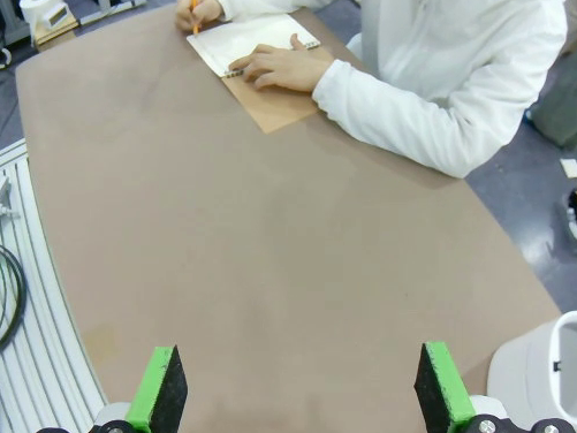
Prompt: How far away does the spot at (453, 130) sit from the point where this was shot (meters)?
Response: 0.572 meters

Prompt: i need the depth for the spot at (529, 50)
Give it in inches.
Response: 20.2 inches

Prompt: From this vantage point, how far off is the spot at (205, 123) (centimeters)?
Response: 62.7 centimeters

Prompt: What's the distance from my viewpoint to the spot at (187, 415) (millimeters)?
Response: 427 millimeters

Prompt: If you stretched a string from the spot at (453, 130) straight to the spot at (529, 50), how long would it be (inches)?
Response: 6.9 inches

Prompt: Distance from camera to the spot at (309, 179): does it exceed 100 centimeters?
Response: No

